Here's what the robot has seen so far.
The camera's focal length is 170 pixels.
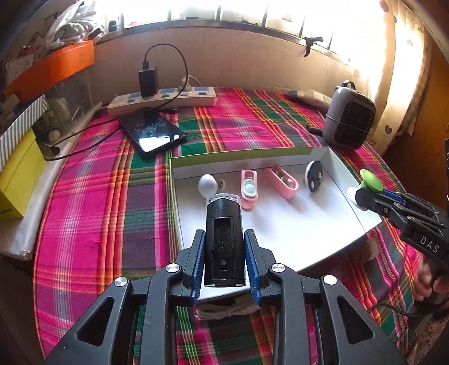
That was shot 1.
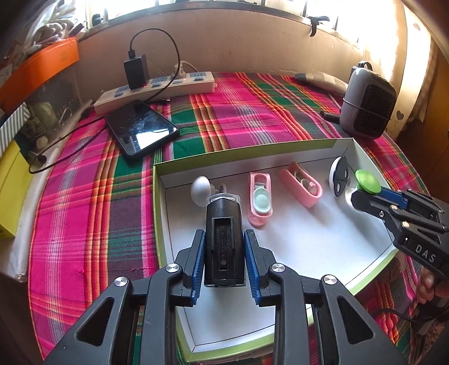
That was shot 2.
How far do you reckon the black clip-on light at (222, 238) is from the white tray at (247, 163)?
approximately 8.4 centimetres
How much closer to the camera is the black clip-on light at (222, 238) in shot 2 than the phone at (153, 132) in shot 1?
14.8 centimetres
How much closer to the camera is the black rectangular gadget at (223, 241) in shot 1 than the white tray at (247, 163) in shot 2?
5.8 centimetres
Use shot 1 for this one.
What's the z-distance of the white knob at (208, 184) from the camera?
approximately 18.1 centimetres
